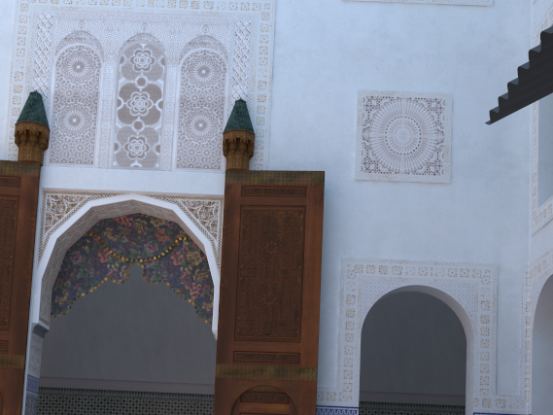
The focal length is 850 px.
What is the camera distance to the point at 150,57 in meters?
5.32

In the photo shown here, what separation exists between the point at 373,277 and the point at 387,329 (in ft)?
7.66

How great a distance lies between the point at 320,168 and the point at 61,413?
3313 millimetres

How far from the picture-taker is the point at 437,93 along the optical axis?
208 inches

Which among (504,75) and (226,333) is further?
(504,75)

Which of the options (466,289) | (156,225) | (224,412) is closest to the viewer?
(224,412)

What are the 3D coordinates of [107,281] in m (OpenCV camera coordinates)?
(-1.44, 0.62, 7.24)

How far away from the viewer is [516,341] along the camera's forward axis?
487 cm

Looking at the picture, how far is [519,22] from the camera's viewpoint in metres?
5.44

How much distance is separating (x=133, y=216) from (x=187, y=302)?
2.03 meters

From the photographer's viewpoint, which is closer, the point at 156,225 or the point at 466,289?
the point at 466,289

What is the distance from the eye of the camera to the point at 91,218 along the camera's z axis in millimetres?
5186

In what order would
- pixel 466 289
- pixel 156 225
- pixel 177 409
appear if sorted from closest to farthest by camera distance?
pixel 466 289
pixel 156 225
pixel 177 409

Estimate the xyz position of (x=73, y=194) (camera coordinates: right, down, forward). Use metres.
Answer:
(-1.20, -0.07, 5.08)

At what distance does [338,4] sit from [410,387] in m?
3.21

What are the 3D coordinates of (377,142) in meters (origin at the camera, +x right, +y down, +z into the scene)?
(0.59, -0.37, 5.20)

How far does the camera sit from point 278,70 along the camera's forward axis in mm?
5323

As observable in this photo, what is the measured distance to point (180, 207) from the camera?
5.07 meters

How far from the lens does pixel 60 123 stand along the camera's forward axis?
204 inches

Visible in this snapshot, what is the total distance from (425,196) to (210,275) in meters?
1.36

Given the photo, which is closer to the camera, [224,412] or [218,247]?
[224,412]

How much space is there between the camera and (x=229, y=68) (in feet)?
17.4

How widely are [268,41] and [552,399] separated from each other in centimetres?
267
